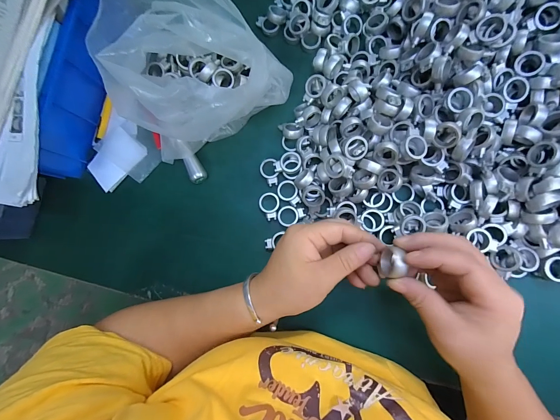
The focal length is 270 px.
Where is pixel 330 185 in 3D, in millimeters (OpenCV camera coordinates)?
(57, -27, 307)

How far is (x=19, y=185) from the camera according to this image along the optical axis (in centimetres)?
28.6

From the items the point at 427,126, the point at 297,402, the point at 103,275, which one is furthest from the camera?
the point at 103,275

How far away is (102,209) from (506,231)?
1.617ft

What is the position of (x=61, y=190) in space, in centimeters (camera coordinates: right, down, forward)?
(-31.3, -2.8, 38.7)

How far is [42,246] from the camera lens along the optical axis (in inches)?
15.12

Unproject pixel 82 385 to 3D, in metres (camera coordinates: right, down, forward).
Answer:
(-0.128, 0.114, 0.176)

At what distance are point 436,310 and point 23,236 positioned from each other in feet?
1.647

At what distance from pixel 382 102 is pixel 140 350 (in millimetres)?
336

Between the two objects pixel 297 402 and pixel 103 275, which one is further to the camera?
pixel 103 275

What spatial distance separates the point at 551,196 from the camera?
255mm

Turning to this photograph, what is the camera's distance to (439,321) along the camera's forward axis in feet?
0.687

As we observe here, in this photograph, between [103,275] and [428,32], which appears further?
[103,275]

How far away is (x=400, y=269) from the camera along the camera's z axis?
21.6cm

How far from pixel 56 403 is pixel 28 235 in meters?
0.319

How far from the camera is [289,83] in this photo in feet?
1.053

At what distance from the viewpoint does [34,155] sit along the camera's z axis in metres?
0.284

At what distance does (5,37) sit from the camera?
0.276m

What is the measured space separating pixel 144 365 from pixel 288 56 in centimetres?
38.5

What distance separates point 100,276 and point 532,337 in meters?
0.528

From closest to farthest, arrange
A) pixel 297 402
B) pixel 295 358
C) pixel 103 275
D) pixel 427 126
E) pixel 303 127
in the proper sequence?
pixel 297 402 < pixel 295 358 < pixel 427 126 < pixel 303 127 < pixel 103 275

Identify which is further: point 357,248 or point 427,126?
point 427,126

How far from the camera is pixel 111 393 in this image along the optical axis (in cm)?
18.2
